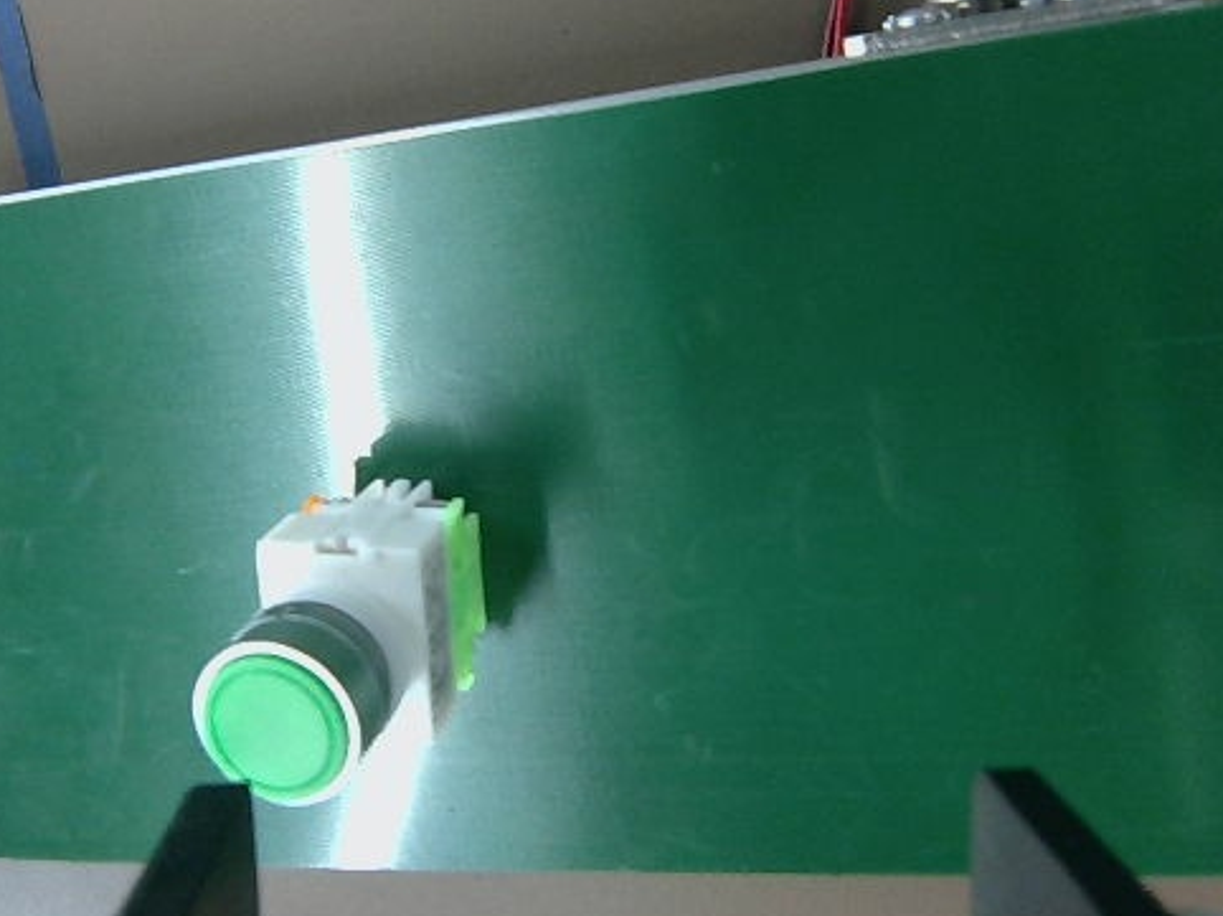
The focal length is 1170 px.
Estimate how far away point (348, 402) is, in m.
0.226
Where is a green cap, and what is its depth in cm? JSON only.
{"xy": [277, 732], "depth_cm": 18.3}
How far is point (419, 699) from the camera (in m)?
0.198
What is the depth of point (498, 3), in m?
0.265
